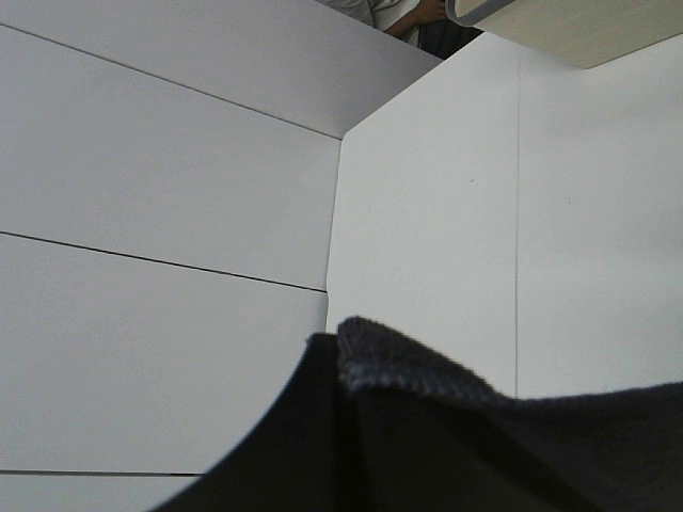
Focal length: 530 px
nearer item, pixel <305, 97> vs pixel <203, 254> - Pixel <203, 254>
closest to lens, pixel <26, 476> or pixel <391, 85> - Pixel <26, 476>
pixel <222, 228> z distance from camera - 1.192 meters
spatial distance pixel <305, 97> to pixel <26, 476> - 1.015 meters
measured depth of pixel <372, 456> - 0.071 meters
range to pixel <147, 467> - 1.011 meters
